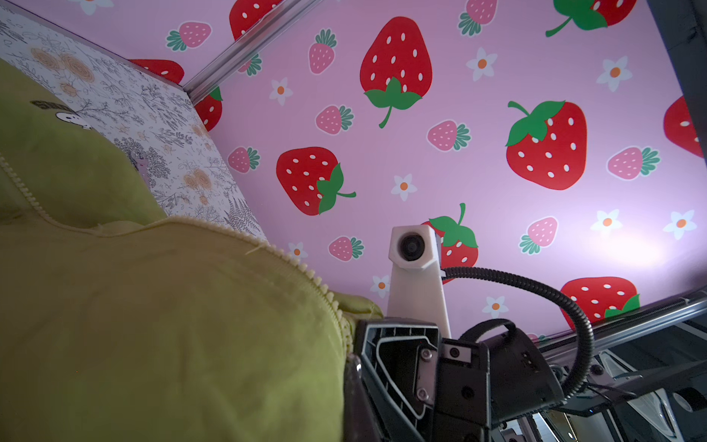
Q: does the camera sit more than 5 centimeters from the spot at <372, 359>
Yes or no?
A: Yes
Q: For the log: distance between the spot at <524, 233> and the spot at <372, 359>? Measure in centimetres.
A: 66.8 centimeters
Q: Tell me the distance from the viewpoint to the spot at <497, 52>. Measure in centimetres.
A: 59.9 centimeters
Q: How far does the spot at <382, 352> lie from the point of view of this shot? Measure in centimetres.
A: 15.5 centimeters
Q: The spot at <361, 357> or the spot at <524, 233>, which one's closer?
A: The spot at <361, 357>
Q: If I'm looking through this camera, how far away is the spot at <283, 60>? Measure in centimetres.
A: 65.7 centimeters
Q: Given 120 centimeters, is the spot at <454, 204> nearer the camera than that? Yes or no?
A: Yes
